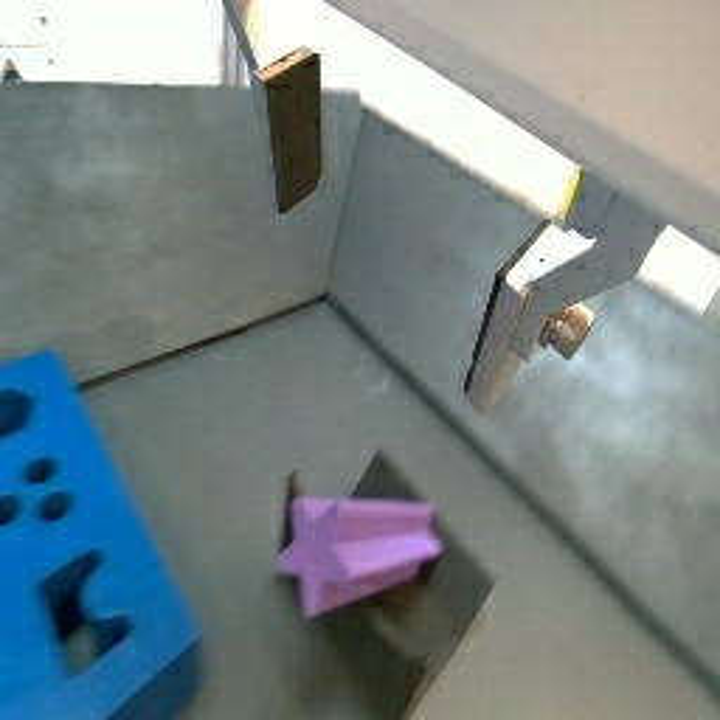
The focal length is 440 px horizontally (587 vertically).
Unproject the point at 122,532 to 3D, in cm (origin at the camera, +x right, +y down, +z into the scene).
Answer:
(-14.0, 7.8, 26.6)

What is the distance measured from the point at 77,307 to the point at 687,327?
56.4cm

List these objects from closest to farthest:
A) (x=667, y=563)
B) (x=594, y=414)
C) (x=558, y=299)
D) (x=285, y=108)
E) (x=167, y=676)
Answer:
(x=558, y=299)
(x=285, y=108)
(x=167, y=676)
(x=667, y=563)
(x=594, y=414)

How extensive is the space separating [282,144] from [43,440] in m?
0.264

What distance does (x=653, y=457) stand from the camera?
392mm

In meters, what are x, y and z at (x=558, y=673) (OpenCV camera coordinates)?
(0.153, 0.173, 0.324)

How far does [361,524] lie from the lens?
0.236 m

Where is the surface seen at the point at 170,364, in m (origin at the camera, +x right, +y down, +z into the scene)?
(-0.182, 0.001, 0.441)

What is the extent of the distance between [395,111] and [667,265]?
1.266ft

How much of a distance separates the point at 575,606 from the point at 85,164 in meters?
0.524

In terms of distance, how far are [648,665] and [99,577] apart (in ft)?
1.307

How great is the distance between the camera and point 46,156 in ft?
1.271

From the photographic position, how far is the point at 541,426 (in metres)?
0.434

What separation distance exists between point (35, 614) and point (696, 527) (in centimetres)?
47.8

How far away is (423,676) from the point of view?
23.5 centimetres

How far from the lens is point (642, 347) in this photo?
1.376 feet

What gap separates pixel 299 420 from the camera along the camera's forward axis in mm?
432

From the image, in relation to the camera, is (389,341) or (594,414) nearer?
(594,414)

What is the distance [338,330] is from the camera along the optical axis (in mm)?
542

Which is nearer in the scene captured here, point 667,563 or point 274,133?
point 274,133

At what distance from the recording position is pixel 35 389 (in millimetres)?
320

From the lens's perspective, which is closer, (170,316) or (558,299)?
(558,299)

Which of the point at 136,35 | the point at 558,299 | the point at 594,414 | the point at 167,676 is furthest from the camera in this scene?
the point at 136,35
